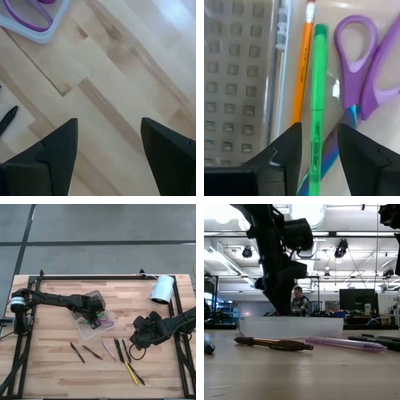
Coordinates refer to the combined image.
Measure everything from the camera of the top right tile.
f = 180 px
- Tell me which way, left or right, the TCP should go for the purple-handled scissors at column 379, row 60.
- Right
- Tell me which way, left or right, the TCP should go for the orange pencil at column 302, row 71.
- Left
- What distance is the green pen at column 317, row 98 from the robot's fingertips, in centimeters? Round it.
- 3 cm
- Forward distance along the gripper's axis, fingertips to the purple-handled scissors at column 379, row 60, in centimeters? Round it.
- 5 cm
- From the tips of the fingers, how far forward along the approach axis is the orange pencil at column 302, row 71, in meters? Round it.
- 0.05 m
